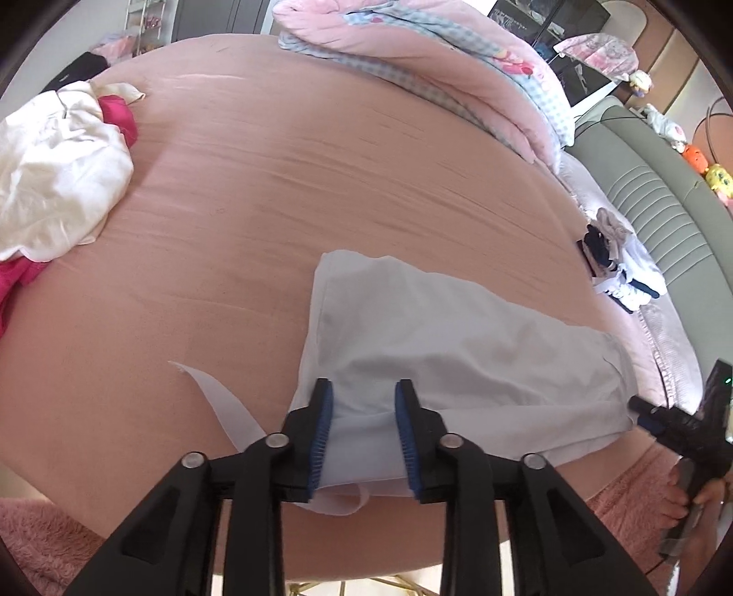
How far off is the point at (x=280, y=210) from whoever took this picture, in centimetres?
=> 20.0
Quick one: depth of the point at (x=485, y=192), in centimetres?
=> 36.4
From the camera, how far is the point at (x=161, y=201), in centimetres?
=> 16.5
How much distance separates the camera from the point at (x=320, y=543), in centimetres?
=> 10.2
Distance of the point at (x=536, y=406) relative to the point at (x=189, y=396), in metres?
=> 0.205
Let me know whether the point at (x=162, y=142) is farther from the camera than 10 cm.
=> Yes.
